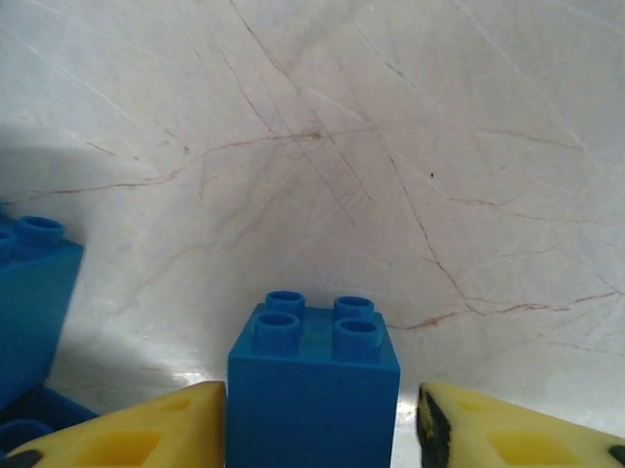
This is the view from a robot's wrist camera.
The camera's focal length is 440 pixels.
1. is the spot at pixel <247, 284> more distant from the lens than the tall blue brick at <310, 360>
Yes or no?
Yes.
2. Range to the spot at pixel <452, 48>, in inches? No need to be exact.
Approximately 4 in.
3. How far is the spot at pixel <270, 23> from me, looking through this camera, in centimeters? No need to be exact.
Approximately 10 cm.
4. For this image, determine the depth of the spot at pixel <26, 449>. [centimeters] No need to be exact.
Approximately 6 cm.
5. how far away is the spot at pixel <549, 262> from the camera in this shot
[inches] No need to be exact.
Approximately 4 in.
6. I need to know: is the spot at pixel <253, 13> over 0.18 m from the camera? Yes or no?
No.
